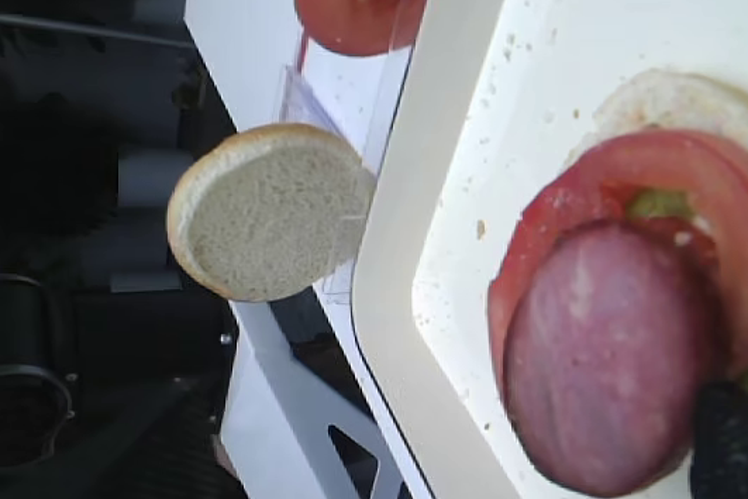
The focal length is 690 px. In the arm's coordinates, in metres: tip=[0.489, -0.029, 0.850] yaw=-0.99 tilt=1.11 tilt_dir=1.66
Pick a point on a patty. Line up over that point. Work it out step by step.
Patty: at (606, 358)
Where the gripper would land: (589, 417)
Gap right in the picture ≈ 0.005 m
Gap up in the picture ≈ 0.012 m
Picture right, in the arm's axes = (cos(yaw), sin(yaw)) = (cos(-0.99), sin(-0.99)) = (0.549, -0.836)
Picture up, in the arm's axes = (-sin(yaw), cos(yaw)) = (0.836, 0.549)
Move = gap right × picture right + gap up × picture up = 0.005 × (0.549, -0.836) + 0.012 × (0.836, 0.549) = (0.013, 0.002) m
Target = tip + move = (0.489, -0.029) + (0.013, 0.002) = (0.502, -0.027) m
Length of the move = √(0.013² + 0.002²) = 0.013 m
Lined up before moving (within 0.02 m)? 0.013 < 0.02, so yes
